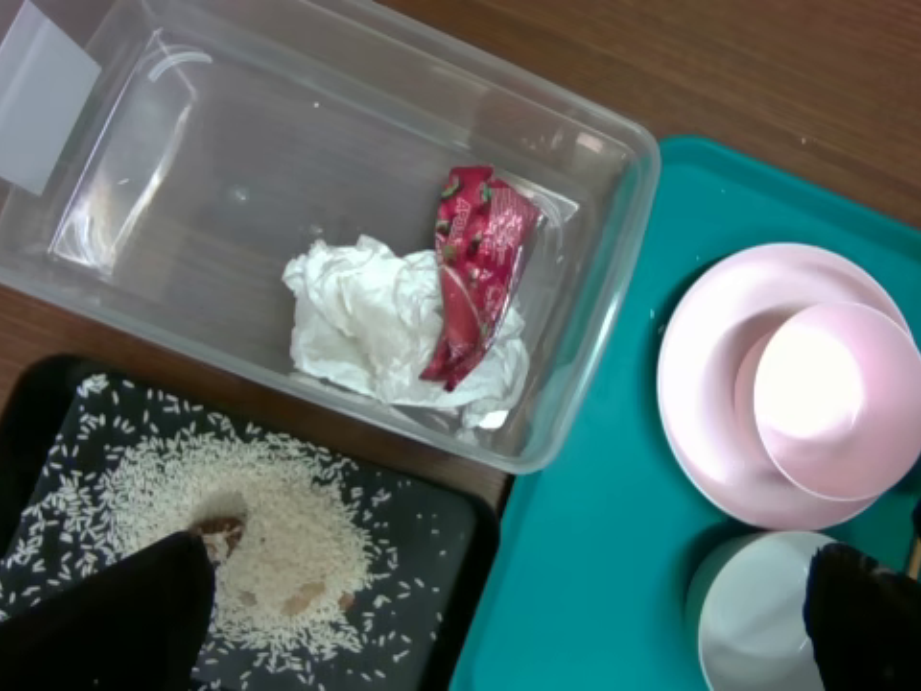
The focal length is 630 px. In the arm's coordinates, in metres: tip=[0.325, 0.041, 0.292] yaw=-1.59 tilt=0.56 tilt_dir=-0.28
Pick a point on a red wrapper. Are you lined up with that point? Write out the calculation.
Red wrapper: at (486, 214)
Spot straight below the gripper: (437, 449)
Gap right in the image: about 0.026 m
Gap up in the image: about 0.133 m
Image right, in the arm's axes = (cos(yaw), sin(yaw)) = (cos(-1.59), sin(-1.59)) = (-0.019, -1.000)
Image up, in the arm's axes = (-sin(yaw), cos(yaw)) = (1.000, -0.019)
Move = gap right * image right + gap up * image up = 0.026 * (-0.019, -1.000) + 0.133 * (1.000, -0.019) = (0.133, -0.029) m
Goal = tip + move = (0.325, 0.041) + (0.133, -0.029) = (0.458, 0.012) m
Distance to move = sqrt(0.133^2 + (-0.029)^2) = 0.136 m
Lined up (within 0.02 m)? 0.136 >= 0.02, so no
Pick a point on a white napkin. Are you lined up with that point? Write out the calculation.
White napkin: at (367, 319)
Spot straight below the gripper: (437, 449)
Gap right in the image: about -0.038 m
Gap up in the image: about 0.068 m
Image right, in the arm's axes = (cos(yaw), sin(yaw)) = (cos(-1.59), sin(-1.59)) = (-0.019, -1.000)
Image up, in the arm's axes = (-sin(yaw), cos(yaw)) = (1.000, -0.019)
Move = gap right * image right + gap up * image up = -0.038 * (-0.019, -1.000) + 0.068 * (1.000, -0.019) = (0.069, 0.037) m
Goal = tip + move = (0.325, 0.041) + (0.069, 0.037) = (0.394, 0.078) m
Distance to move = sqrt(0.069^2 + 0.037^2) = 0.078 m
Lined up (within 0.02 m)? 0.078 >= 0.02, so no
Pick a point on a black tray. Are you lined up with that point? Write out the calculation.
Black tray: at (39, 423)
Spot straight below the gripper: (437, 449)
Gap right in the image: about -0.223 m
Gap up in the image: about 0.010 m
Image right, in the arm's axes = (cos(yaw), sin(yaw)) = (cos(-1.59), sin(-1.59)) = (-0.019, -1.000)
Image up, in the arm's axes = (-sin(yaw), cos(yaw)) = (1.000, -0.019)
Move = gap right * image right + gap up * image up = -0.223 * (-0.019, -1.000) + 0.010 * (1.000, -0.019) = (0.014, 0.223) m
Goal = tip + move = (0.325, 0.041) + (0.014, 0.223) = (0.339, 0.264) m
Distance to move = sqrt(0.014^2 + 0.223^2) = 0.223 m
Lined up (within 0.02 m)? 0.223 >= 0.02, so no
